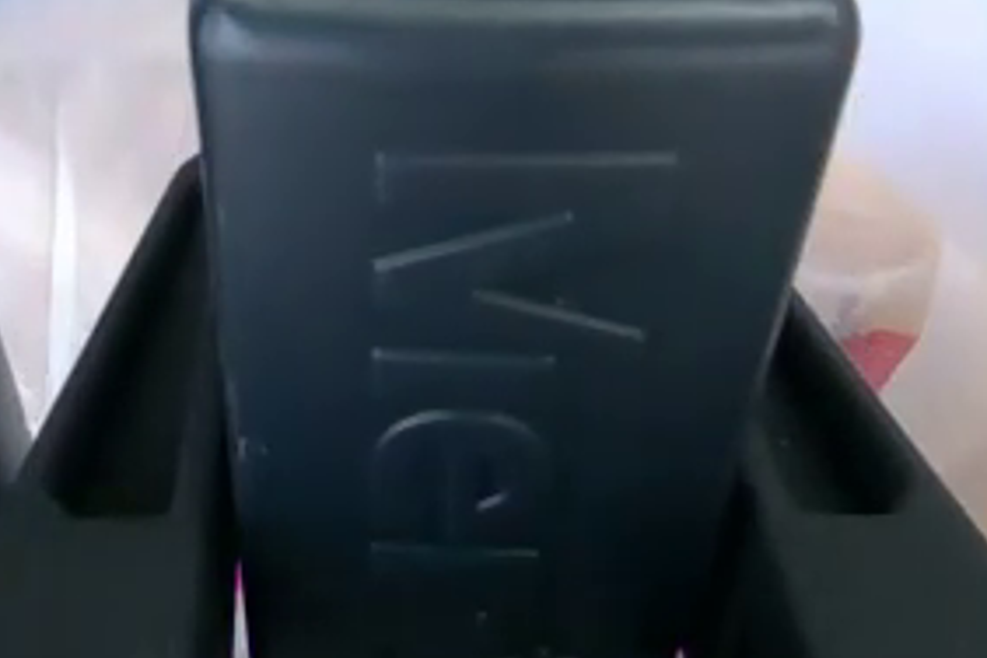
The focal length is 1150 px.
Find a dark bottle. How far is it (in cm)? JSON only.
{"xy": [526, 22], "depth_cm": 5.5}
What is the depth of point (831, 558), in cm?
7.4
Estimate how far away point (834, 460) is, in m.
0.086
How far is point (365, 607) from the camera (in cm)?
8.2
